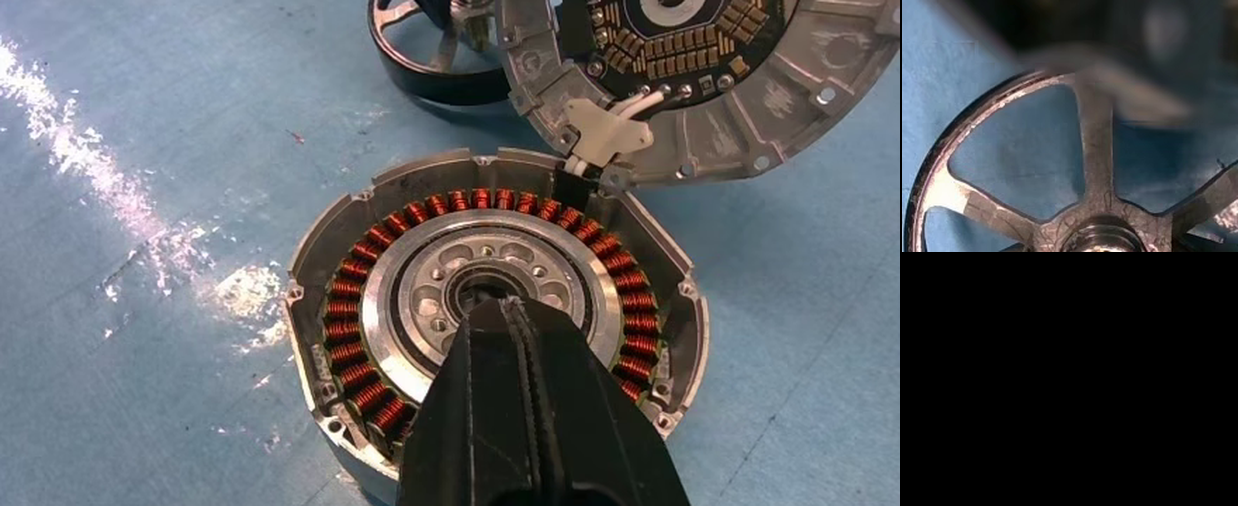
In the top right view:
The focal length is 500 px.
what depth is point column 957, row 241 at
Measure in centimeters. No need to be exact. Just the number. 14
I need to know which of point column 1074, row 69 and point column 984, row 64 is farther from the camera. point column 984, row 64
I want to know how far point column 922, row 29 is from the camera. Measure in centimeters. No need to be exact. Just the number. 13
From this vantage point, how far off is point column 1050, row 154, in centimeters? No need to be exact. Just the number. 13
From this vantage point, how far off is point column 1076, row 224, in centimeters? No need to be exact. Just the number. 9
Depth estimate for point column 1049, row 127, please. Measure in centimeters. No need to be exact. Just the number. 13
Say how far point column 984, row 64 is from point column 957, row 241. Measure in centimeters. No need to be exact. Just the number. 5
